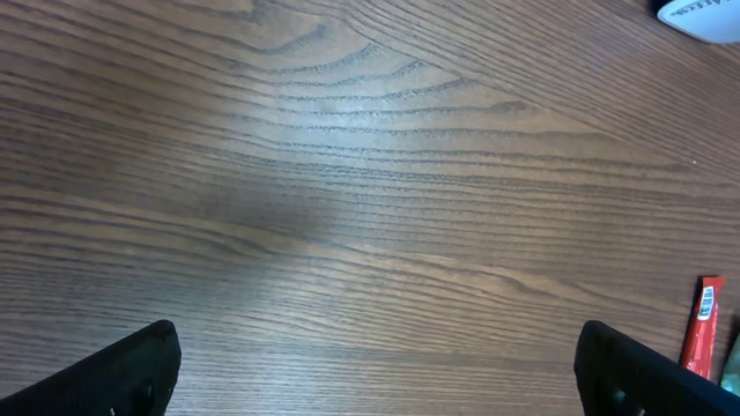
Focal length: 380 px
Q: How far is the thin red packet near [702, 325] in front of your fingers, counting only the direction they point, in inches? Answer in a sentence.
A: Ignoring sideways offset, the thin red packet near [702, 325] is ahead of the fingertips along the approach axis by 8.4 inches.
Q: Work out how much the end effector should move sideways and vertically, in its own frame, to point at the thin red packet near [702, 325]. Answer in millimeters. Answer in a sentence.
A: The in-plane displacement from the gripper axis to the thin red packet near [702, 325] amounts to 332 millimeters to the right and 197 millimeters down.
